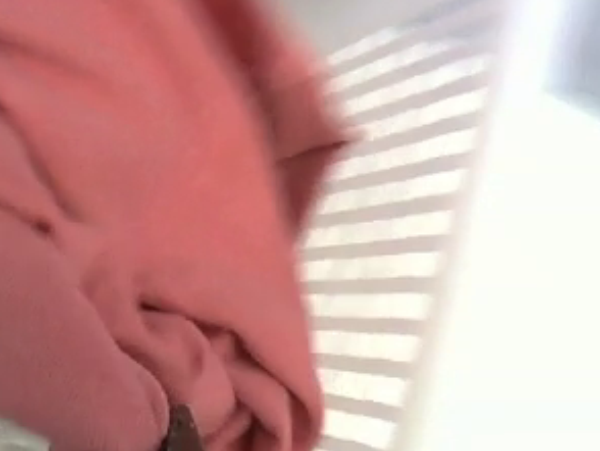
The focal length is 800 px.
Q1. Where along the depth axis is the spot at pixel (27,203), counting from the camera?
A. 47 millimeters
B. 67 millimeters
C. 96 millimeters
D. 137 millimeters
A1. D

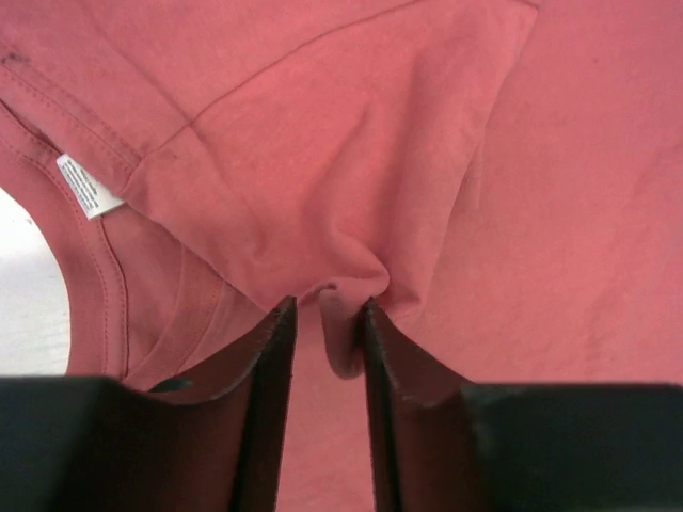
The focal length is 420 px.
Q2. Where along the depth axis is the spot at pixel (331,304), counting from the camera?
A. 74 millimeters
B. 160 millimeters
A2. B

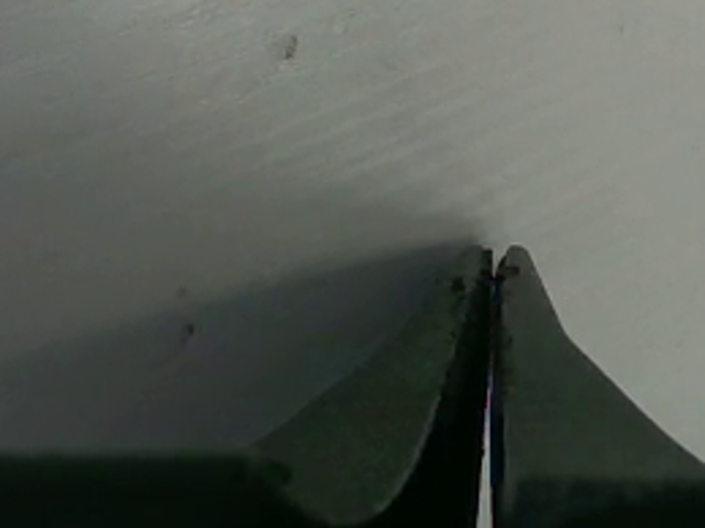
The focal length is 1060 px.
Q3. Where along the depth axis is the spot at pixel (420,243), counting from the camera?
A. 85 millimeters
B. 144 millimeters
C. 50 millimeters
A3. B

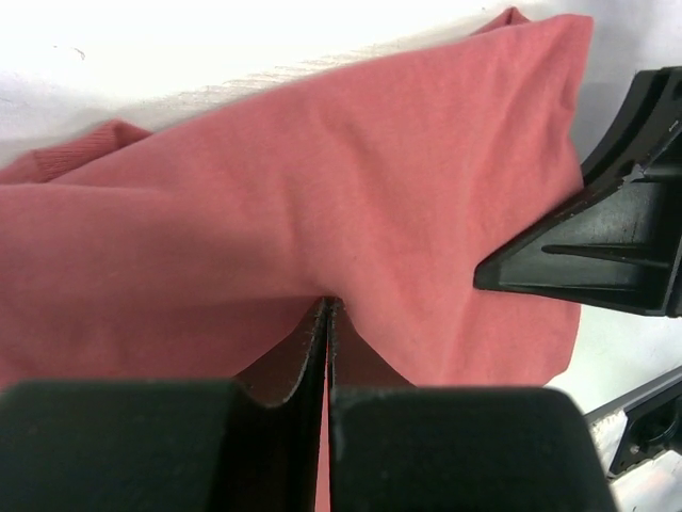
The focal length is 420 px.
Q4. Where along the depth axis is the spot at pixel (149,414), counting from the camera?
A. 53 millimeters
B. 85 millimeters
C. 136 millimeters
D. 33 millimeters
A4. D

